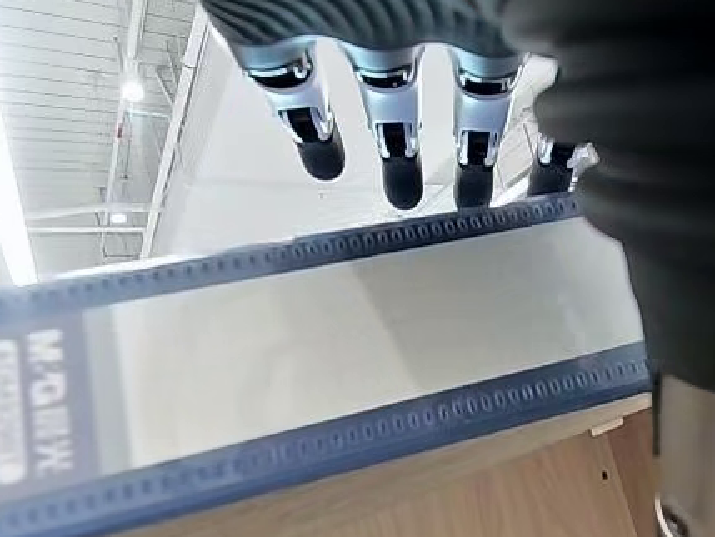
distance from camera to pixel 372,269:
10.4 cm.
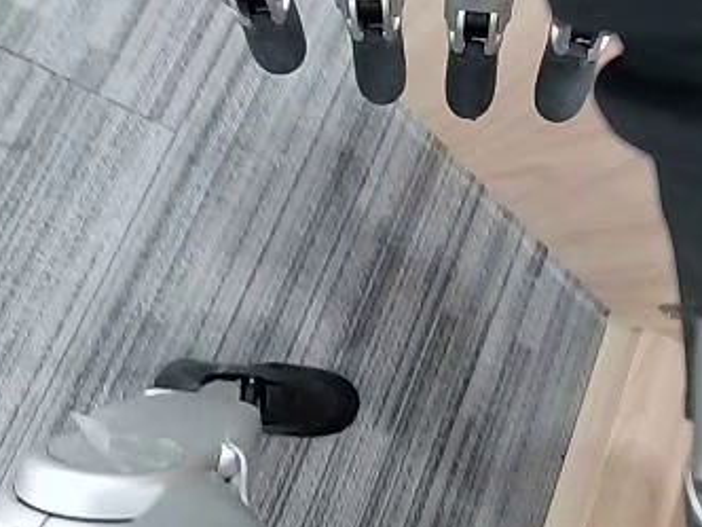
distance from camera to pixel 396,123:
68.3 cm.
